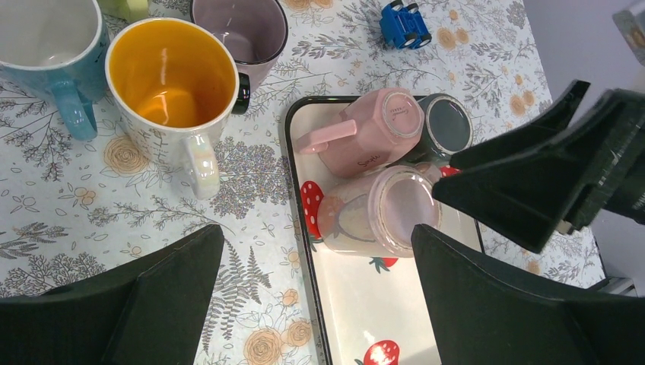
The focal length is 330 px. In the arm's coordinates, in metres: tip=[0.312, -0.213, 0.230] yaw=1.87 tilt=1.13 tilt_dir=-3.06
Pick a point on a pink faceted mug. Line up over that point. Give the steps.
Pink faceted mug: pixel (370, 133)
Where the gripper would land: (234, 243)
Gap right in the image: about 0.104 m
Gap up in the image: about 0.103 m
Image right, in the arm's axes = (cos(yaw), sin(yaw)) = (cos(1.87), sin(1.87)) = (-0.295, 0.956)
Image up, in the arm's axes = (-sin(yaw), cos(yaw)) = (-0.956, -0.295)
Move = gap right * image right + gap up * image up = 0.104 * (-0.295, 0.956) + 0.103 * (-0.956, -0.295) = (-0.129, 0.069) m
New position = tip + move = (0.312, -0.213) + (-0.129, 0.069) = (0.183, -0.144) m
Length of the move = sqrt((-0.129)^2 + 0.069^2) = 0.146 m
Lined up before the move (within 0.02 m)? 0.146 >= 0.02, so no
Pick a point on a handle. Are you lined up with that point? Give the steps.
Handle: pixel (312, 144)
Where the gripper would land: (234, 243)
Gap right in the image: about 0.062 m
Gap up in the image: about 0.100 m
Image right, in the arm's axes = (cos(yaw), sin(yaw)) = (cos(1.87), sin(1.87)) = (-0.295, 0.956)
Image up, in the arm's axes = (-sin(yaw), cos(yaw)) = (-0.956, -0.295)
Move = gap right * image right + gap up * image up = 0.062 * (-0.295, 0.956) + 0.100 * (-0.956, -0.295) = (-0.114, 0.030) m
New position = tip + move = (0.312, -0.213) + (-0.114, 0.030) = (0.198, -0.183) m
Length of the move = sqrt((-0.114)^2 + 0.030^2) = 0.118 m
Lined up (within 0.02 m)? 0.118 >= 0.02, so no
